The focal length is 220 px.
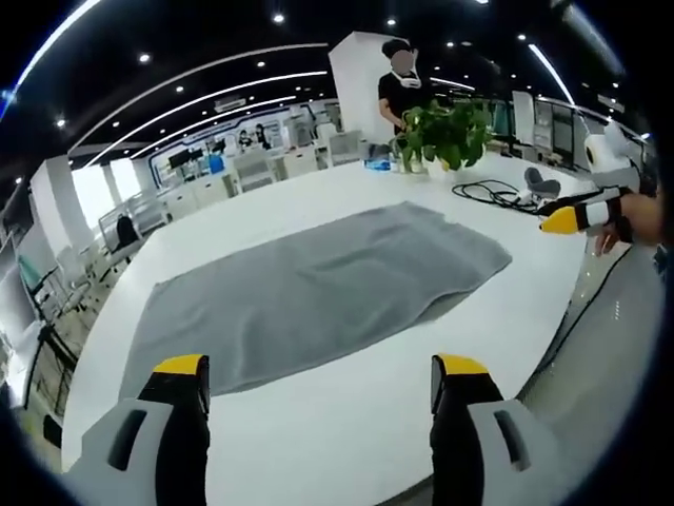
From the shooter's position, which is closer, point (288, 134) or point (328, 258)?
point (328, 258)

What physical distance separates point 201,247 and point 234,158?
7.447ft

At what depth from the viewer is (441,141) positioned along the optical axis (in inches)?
23.33

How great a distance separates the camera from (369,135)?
10.106 ft

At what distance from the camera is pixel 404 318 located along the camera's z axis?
0.26 m

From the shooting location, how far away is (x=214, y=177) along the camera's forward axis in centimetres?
250.2

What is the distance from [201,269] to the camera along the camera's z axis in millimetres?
468

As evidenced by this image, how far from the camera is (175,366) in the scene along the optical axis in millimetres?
78

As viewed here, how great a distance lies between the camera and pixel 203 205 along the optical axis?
2.39 metres

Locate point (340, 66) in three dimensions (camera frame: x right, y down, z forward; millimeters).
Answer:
(195, -3334, 2875)

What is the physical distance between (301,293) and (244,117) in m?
6.35

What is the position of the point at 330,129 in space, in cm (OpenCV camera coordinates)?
(0.9, -199.1, 309.4)

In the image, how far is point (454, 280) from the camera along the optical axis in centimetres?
30.1

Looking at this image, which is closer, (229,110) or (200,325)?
(200,325)

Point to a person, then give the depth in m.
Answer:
[398, 84], 1.264 m

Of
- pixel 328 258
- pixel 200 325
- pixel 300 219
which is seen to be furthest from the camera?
pixel 300 219

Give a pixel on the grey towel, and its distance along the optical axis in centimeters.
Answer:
(305, 290), 34.4 centimeters

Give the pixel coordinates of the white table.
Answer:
(348, 422)

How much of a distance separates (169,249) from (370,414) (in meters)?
0.78

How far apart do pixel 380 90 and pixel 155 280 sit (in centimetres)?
185.3
